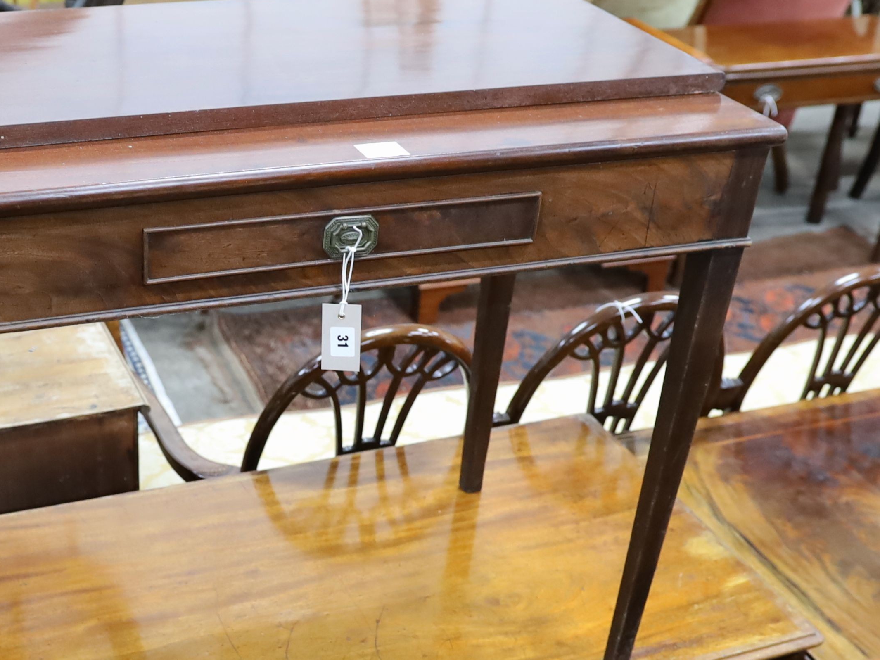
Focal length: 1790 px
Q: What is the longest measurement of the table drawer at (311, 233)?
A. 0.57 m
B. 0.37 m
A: B
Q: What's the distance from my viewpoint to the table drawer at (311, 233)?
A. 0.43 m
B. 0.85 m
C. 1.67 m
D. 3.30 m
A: C
